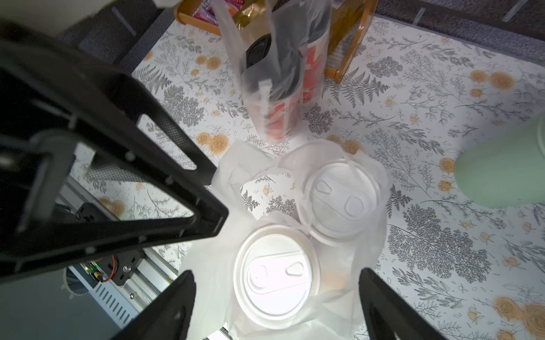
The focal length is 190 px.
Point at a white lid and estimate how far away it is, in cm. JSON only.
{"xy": [277, 267], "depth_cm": 18.8}
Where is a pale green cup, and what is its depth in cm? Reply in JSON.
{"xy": [498, 170], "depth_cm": 27.9}
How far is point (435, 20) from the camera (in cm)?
45.0
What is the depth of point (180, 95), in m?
0.49
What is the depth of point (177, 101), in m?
0.49
